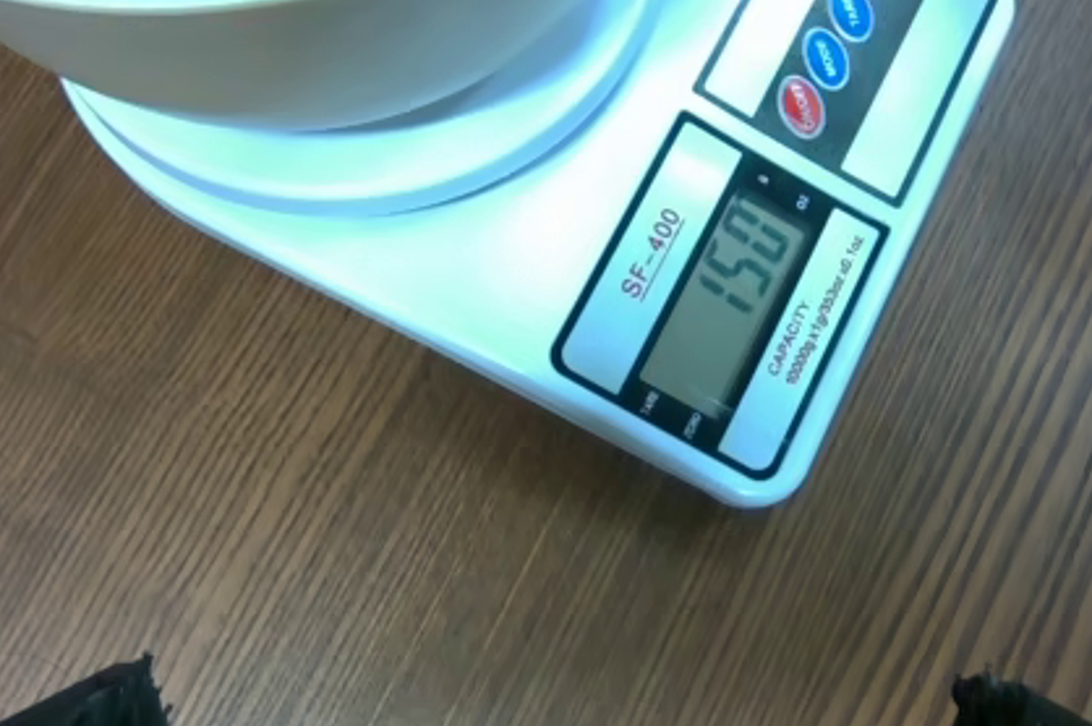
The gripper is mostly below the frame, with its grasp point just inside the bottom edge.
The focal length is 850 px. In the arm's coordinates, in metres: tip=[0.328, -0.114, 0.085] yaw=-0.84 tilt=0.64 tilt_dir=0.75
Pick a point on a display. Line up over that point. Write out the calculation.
Display: at (730, 285)
Where the gripper would land: (578, 646)
Error right in the picture ≈ 0.032 m
Error up in the picture ≈ 0.080 m
Picture right, in the arm's axes = (cos(yaw), sin(yaw)) = (cos(-0.84), sin(-0.84)) = (0.667, -0.745)
Picture up, in the arm's axes = (-sin(yaw), cos(yaw)) = (0.745, 0.667)
Move = error right × picture right + error up × picture up = 0.032 × (0.667, -0.745) + 0.080 × (0.745, 0.667) = (0.081, 0.030) m
Target = tip + move = (0.328, -0.114) + (0.081, 0.030) = (0.409, -0.084) m
Length of the move = √(0.081² + 0.030²) = 0.086 m
Lined up before the move (within 0.02 m)? 0.086 ≥ 0.02, so no
